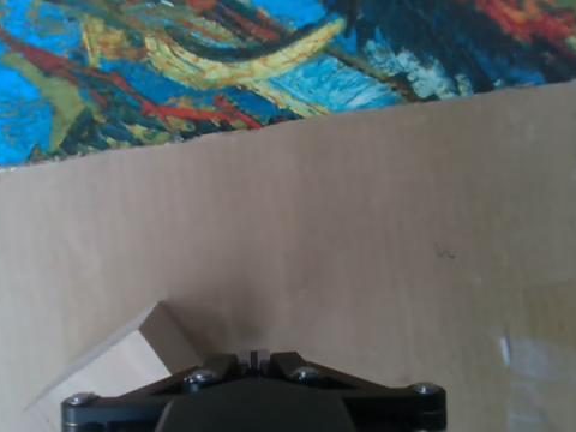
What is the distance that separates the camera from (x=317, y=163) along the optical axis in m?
0.290

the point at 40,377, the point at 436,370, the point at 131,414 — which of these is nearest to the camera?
the point at 131,414

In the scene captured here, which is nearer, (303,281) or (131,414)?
(131,414)

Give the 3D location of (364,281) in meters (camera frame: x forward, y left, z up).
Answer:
(0.293, -0.041, -0.035)

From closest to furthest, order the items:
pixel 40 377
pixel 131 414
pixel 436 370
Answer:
pixel 131 414, pixel 40 377, pixel 436 370

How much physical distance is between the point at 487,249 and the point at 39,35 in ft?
0.866

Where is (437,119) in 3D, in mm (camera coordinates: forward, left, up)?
(297, -81, 52)

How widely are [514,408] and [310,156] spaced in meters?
0.177

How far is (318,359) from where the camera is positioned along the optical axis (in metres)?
0.291

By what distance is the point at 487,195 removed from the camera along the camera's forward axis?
11.79 inches

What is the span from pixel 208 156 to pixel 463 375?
18.1 cm

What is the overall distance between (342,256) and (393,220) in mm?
33

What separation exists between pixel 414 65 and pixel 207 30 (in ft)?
0.372

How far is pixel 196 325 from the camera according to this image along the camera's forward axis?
28.4cm

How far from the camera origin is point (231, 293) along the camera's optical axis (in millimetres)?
286

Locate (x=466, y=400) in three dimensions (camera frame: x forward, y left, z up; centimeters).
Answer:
(30.1, -9.6, -10.0)

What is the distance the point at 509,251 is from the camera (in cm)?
30.1

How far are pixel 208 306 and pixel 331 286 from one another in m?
0.067

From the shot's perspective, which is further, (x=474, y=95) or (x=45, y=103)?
(x=474, y=95)

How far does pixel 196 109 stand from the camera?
0.941 ft

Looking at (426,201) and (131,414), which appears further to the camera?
(426,201)

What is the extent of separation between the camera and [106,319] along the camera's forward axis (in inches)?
11.01

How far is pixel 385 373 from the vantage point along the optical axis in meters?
0.295
